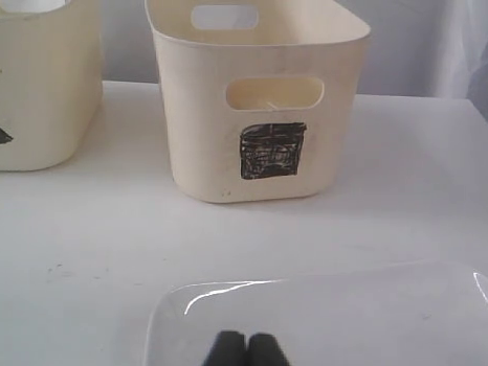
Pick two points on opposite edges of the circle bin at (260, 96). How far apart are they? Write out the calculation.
Real size ~ 15.3 cm
Edge pixels: (163, 101), (352, 101)
Size in the image = 352 - 163 = 189 px
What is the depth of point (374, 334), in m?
0.351
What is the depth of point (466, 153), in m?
0.574
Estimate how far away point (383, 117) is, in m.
0.656
